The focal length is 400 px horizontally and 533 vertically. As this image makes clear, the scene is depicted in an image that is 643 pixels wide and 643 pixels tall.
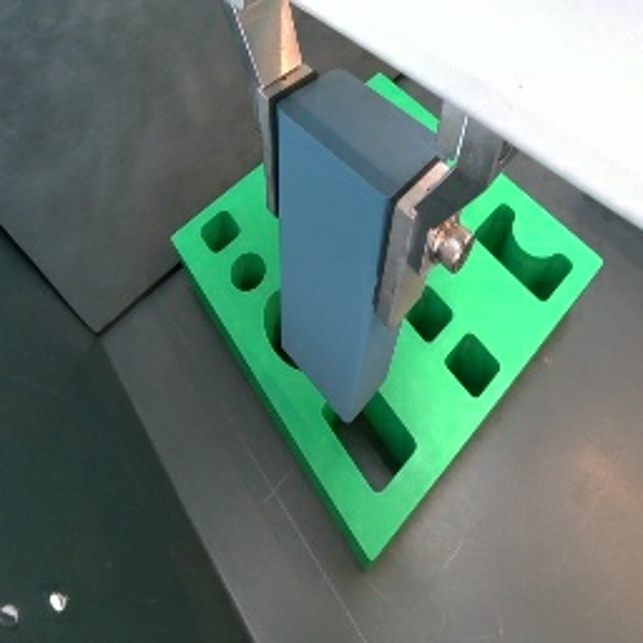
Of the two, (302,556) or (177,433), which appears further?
(177,433)

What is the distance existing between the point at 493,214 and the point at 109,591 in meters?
0.310

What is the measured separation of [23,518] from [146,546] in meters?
0.070

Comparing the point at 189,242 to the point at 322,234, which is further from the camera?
the point at 189,242

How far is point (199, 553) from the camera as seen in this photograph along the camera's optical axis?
25.8cm

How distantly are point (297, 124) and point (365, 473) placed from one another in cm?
20.3

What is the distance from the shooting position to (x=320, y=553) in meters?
0.261

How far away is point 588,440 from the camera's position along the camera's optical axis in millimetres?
279

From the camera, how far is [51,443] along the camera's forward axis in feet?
0.685

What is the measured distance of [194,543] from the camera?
26.1 centimetres

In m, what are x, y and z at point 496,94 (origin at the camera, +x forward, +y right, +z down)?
(0.068, 0.032, -0.030)

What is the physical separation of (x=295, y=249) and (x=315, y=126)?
41 millimetres

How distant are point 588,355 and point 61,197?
0.427 m

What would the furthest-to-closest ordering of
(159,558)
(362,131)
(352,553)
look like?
1. (352,553)
2. (159,558)
3. (362,131)

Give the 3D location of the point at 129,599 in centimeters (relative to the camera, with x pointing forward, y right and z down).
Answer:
(18.8, -8.9, 9.9)

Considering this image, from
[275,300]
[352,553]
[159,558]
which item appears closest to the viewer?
[159,558]

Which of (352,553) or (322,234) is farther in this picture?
(352,553)

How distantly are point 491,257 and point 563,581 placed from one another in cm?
16.6

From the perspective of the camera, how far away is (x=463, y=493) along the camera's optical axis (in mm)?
270

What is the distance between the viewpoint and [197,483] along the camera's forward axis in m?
0.284

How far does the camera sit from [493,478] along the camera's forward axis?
27.3cm

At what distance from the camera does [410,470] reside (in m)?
0.230

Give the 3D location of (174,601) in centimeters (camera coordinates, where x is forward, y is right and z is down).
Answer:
(21.3, -7.6, 11.3)
